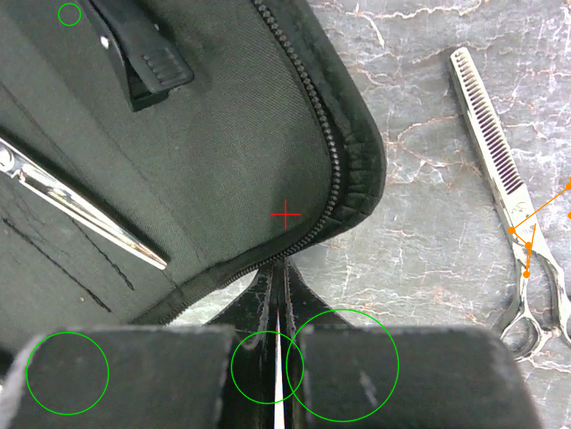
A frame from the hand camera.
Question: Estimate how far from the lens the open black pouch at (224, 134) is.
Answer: 14cm

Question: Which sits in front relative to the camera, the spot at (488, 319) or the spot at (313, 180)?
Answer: The spot at (313, 180)

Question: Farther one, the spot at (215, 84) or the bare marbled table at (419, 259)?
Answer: The bare marbled table at (419, 259)

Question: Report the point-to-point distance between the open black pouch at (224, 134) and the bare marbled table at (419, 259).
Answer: 10cm

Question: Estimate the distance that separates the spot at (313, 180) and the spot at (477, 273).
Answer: 9cm

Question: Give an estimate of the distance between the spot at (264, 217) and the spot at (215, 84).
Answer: 6cm

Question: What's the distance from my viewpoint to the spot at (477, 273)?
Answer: 16cm

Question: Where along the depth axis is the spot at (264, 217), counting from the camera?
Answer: 15cm

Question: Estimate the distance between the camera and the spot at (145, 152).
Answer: 14cm

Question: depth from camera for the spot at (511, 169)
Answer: 14cm

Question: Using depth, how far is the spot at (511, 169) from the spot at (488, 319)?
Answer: 7cm

